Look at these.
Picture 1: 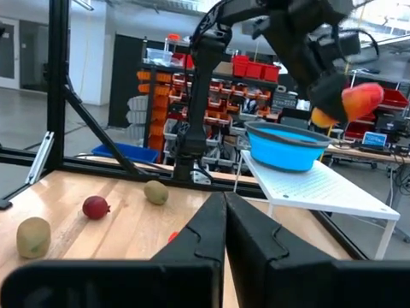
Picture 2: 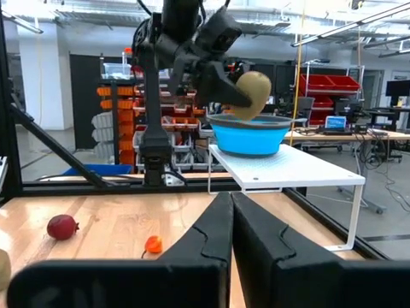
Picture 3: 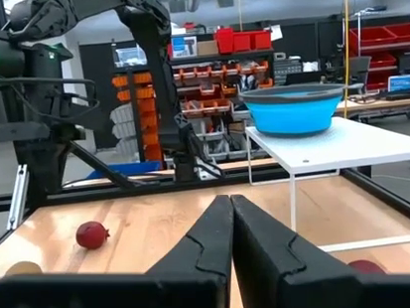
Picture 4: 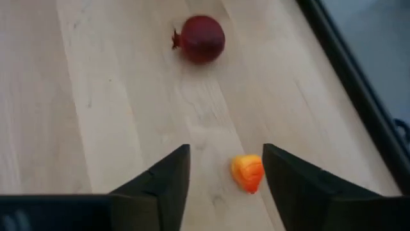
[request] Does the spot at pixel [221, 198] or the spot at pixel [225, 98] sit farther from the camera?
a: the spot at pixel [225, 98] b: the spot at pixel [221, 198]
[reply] a
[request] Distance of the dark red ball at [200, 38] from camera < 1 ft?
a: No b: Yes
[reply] b
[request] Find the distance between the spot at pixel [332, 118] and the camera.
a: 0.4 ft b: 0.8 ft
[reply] b
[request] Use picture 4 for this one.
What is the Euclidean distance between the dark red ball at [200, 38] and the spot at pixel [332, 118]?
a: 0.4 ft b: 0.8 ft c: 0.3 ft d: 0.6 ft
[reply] d
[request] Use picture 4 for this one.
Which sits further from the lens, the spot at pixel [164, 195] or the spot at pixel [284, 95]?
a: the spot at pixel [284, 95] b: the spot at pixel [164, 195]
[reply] a
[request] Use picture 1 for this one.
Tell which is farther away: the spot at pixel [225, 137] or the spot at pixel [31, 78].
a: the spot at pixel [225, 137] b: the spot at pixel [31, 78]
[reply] b
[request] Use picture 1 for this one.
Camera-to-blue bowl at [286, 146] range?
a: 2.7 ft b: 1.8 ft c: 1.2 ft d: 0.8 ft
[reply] b
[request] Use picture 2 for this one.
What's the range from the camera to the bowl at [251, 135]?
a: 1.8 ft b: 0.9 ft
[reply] a
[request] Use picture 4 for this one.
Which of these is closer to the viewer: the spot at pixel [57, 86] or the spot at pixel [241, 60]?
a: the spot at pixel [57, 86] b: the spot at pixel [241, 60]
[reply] a
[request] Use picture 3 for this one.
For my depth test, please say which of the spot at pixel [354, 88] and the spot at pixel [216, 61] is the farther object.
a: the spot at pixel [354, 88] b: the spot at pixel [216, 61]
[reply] a
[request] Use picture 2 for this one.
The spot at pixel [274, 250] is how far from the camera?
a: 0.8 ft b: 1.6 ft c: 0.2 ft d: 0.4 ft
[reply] c
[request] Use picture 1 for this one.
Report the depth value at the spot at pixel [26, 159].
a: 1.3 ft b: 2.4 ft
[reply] b
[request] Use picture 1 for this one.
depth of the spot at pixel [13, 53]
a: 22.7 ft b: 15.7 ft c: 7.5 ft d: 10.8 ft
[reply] b
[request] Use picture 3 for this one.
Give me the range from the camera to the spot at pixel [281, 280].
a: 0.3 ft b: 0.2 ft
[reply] b
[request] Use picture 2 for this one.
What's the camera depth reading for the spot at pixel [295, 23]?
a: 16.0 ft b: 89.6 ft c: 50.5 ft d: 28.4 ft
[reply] a
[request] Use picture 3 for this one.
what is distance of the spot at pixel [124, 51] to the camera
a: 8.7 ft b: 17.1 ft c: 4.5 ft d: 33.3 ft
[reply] a
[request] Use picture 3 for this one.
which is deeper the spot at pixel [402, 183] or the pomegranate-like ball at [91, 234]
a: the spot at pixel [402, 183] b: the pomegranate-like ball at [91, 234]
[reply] a
